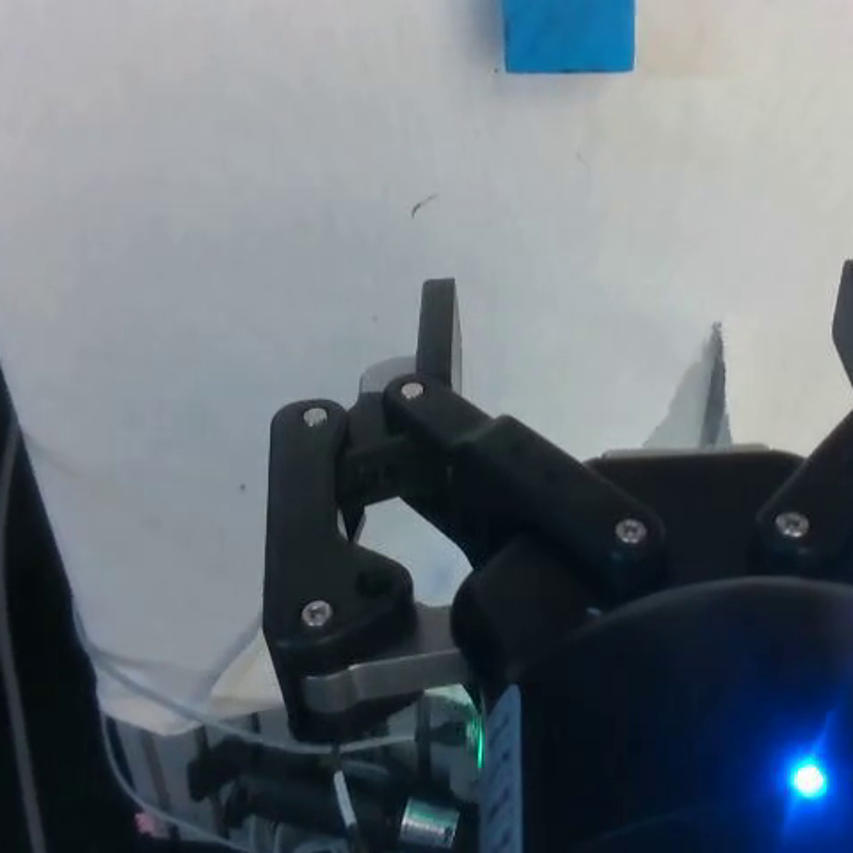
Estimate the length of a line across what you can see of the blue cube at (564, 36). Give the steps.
Physical span ~ 4.8 cm
Opposite edges: (503, 36), (633, 36)
Apparent span = 633 - 503 = 130 px
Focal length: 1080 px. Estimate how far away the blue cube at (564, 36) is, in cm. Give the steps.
Depth = focal length * physical span / apparent span = 1080 * 4.8 / 130 = 39.9 cm
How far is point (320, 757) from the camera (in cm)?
79.0
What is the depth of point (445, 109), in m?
0.478
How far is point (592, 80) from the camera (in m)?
0.466
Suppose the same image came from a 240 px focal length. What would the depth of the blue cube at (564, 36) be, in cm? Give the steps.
Depth = focal length * physical span / apparent span = 240 * 4.8 / 130 = 8.9 cm
